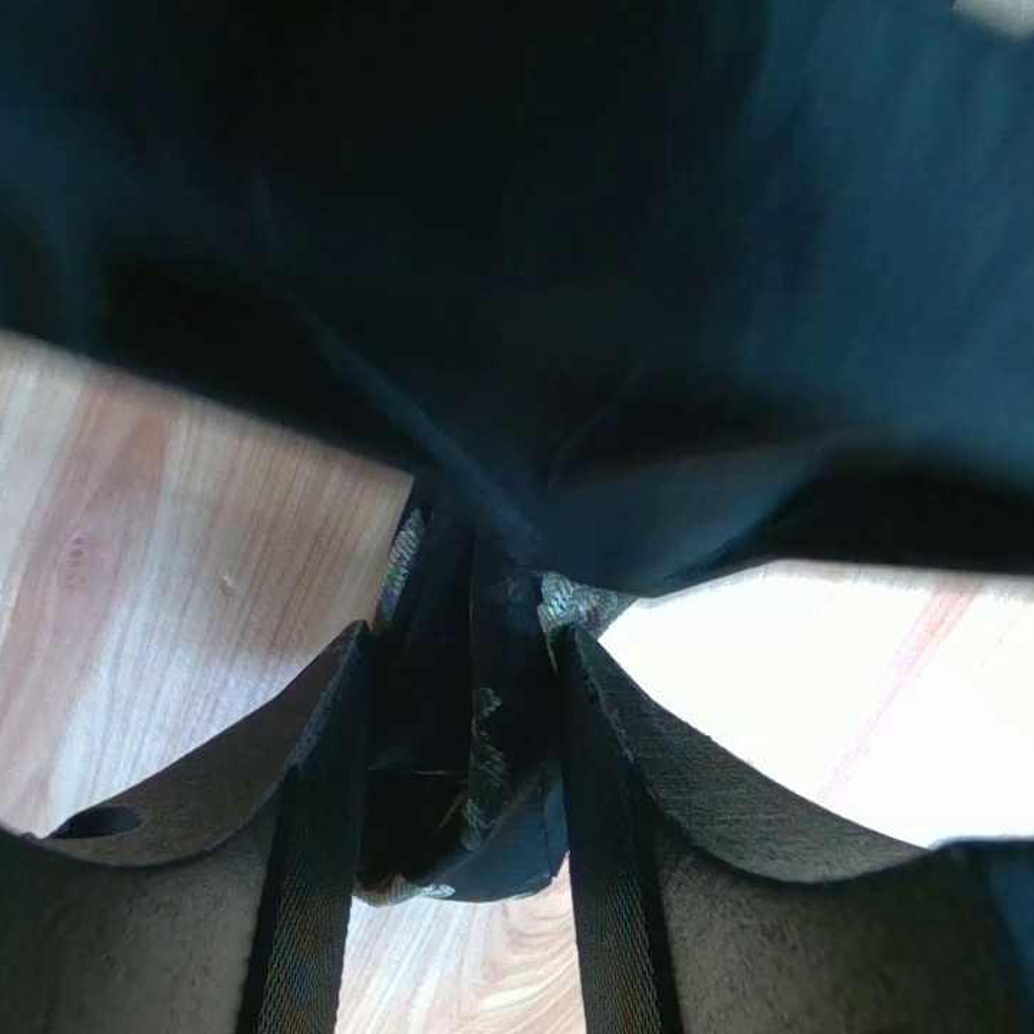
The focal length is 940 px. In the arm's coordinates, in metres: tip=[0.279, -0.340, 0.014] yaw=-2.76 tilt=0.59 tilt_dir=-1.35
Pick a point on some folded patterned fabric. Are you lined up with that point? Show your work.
Folded patterned fabric: at (471, 713)
Spot straight below the gripper: (465, 644)
Gap right in the picture ≈ -0.001 m
Gap up in the picture ≈ -0.003 m
Picture right, in the arm's axes = (cos(yaw), sin(yaw)) = (cos(-2.76), sin(-2.76)) = (-0.928, -0.372)
Picture up, in the arm's axes = (-sin(yaw), cos(yaw)) = (0.372, -0.928)
Move = gap right · picture right + gap up · picture up = -0.001 · (-0.928, -0.372) + (-0.003) · (0.372, -0.928) = (0.000, 0.003) m
Target = tip + move = (0.279, -0.340) + (0.000, 0.003) = (0.279, -0.337) m
Length of the move = √(0.000² + 0.003²) = 0.003 m
Lined up (within 0.02 m)? 0.003 < 0.02, so yes
